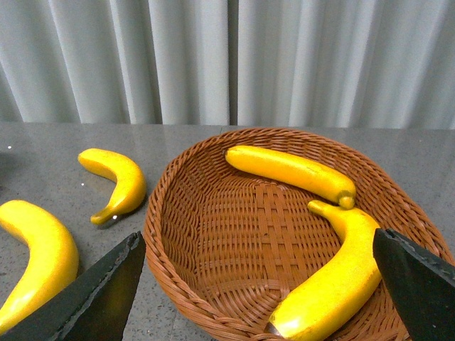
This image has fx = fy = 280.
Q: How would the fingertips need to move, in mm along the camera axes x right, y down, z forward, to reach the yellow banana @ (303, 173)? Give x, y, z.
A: (89, -23, 260)
